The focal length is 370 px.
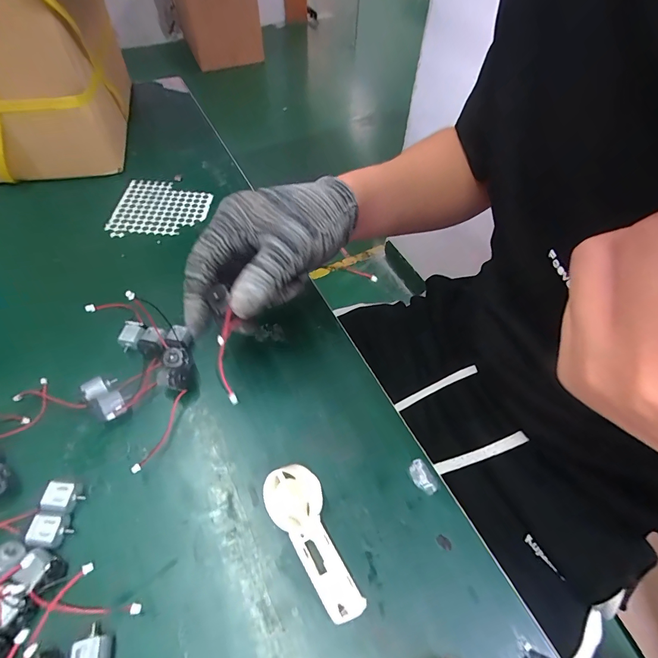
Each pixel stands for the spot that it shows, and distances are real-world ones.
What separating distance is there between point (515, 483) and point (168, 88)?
0.722m

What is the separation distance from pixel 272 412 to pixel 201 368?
0.237 ft

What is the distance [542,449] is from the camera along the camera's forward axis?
1.153ft

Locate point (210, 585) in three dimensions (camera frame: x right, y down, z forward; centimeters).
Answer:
(-7.5, 16.3, 23.5)

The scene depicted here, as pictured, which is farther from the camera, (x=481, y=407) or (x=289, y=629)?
(x=481, y=407)

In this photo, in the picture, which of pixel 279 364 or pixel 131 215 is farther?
pixel 131 215

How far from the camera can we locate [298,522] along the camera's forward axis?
0.782 feet

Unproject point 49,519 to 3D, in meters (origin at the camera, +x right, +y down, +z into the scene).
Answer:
(-0.179, 0.122, 0.236)

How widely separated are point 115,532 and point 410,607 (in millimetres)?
200

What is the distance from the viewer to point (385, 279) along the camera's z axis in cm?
130.2

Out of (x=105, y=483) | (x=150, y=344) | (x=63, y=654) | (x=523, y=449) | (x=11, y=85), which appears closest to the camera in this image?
(x=63, y=654)

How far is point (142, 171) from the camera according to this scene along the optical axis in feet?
1.504

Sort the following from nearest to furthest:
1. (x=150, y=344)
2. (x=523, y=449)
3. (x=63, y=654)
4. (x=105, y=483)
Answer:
(x=63, y=654)
(x=105, y=483)
(x=150, y=344)
(x=523, y=449)

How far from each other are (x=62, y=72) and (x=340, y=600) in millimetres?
564

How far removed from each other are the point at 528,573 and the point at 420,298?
32.9 cm

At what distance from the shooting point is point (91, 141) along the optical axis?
494 millimetres

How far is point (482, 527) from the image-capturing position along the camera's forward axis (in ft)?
1.184

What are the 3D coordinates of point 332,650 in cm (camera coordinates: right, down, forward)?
(0.2, 19.1, 22.0)

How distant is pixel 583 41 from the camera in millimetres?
293

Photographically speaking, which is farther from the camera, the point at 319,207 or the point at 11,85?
the point at 11,85

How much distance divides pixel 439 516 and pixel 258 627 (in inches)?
5.44

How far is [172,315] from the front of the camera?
0.405m

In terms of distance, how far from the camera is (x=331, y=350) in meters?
0.343
